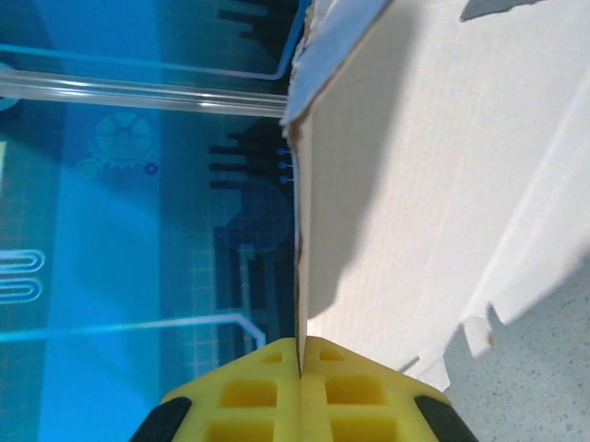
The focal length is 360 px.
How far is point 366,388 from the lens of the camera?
71mm

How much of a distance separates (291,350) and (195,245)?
27.93 inches

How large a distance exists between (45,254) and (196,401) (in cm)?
76.2

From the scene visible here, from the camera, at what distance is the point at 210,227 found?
2.560 ft

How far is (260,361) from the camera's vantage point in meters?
0.077

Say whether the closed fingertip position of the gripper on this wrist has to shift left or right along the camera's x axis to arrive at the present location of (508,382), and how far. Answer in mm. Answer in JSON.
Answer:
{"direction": "right", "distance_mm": 242}

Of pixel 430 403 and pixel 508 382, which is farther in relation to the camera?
pixel 508 382

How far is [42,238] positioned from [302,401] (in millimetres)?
785

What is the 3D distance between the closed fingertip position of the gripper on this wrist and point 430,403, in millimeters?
39

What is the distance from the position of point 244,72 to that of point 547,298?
708 mm

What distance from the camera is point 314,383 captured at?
0.068 meters

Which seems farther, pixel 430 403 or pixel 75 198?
pixel 75 198

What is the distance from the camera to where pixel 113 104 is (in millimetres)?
794

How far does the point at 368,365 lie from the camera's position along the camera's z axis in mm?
75

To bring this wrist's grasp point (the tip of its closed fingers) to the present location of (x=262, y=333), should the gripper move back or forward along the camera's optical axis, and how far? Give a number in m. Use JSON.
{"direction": "forward", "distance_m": 0.656}

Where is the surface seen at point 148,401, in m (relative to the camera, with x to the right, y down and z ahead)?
(-0.270, 0.323, 0.655)

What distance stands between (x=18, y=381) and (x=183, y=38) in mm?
683

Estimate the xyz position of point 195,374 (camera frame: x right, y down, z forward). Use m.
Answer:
(-0.193, 0.288, 0.691)

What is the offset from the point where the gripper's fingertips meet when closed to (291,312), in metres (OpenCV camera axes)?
(-0.011, 0.155, 0.685)

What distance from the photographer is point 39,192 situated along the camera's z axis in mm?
701

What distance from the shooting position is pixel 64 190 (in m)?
0.716

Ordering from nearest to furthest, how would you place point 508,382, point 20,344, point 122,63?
point 508,382 < point 20,344 < point 122,63

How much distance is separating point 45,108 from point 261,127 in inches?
18.19

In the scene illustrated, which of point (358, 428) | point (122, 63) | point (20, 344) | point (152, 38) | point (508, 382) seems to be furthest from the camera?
point (122, 63)

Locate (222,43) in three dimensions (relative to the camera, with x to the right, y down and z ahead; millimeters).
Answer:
(-147, -362, 717)

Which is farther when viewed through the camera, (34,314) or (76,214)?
(76,214)

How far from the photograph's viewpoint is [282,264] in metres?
0.804
